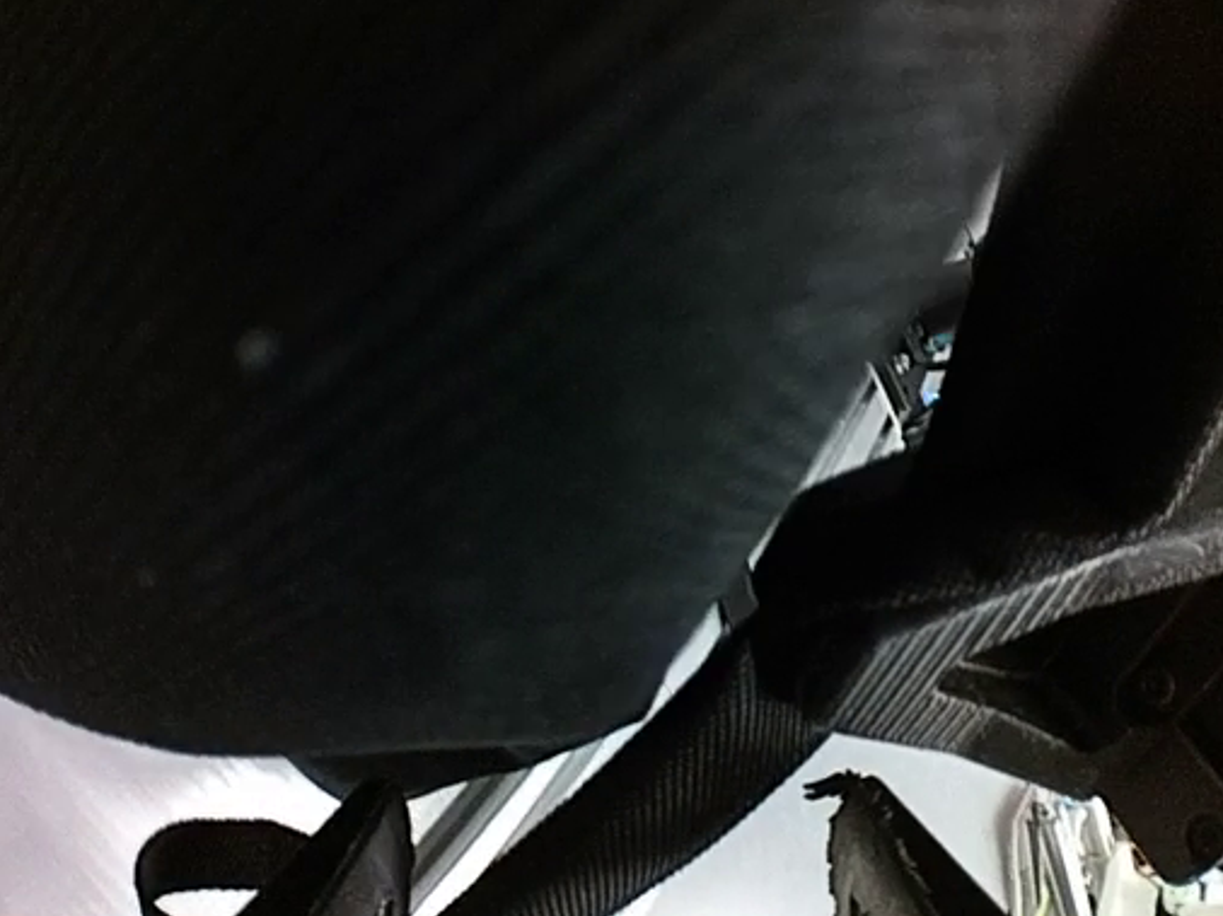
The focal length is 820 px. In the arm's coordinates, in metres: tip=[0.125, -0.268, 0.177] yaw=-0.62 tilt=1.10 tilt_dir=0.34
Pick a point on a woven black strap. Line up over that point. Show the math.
Woven black strap: pixel (653, 784)
Going straight down, the gripper lands at: (634, 812)
Offset right in the image ≈ -0.007 m, ignoring height (the point only appears right of the landing spot because of the viewpoint)
Offset up in the image ≈ 0.005 m
Image right, in the arm's axes = (cos(yaw), sin(yaw)) = (cos(-0.62), sin(-0.62)) = (0.814, -0.581)
Image up, in the arm's axes = (-sin(yaw), cos(yaw)) = (0.581, 0.814)
Move = offset right * image right + offset up * image up = -0.007 * (0.814, -0.581) + 0.005 * (0.581, 0.814) = (-0.003, 0.008) m
New position = tip + move = (0.125, -0.268) + (-0.003, 0.008) = (0.122, -0.260) m
Length of the move = sqrt((-0.003)^2 + 0.008^2) = 0.009 m
Lined up already (within 0.02 m)? 0.009 < 0.02, so yes
